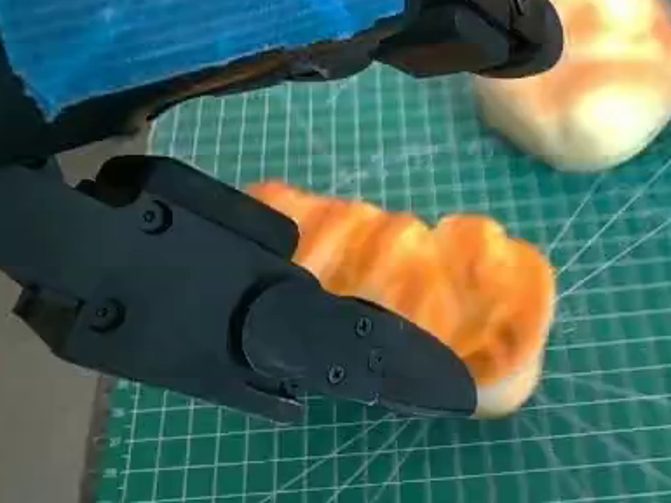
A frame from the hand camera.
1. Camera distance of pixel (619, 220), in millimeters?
238 millimeters
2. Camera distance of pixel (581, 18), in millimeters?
225 millimeters
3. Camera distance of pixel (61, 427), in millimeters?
240 millimeters
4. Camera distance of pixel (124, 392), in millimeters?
242 millimeters
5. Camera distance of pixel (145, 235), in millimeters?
86 millimeters
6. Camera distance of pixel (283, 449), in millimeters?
224 millimeters
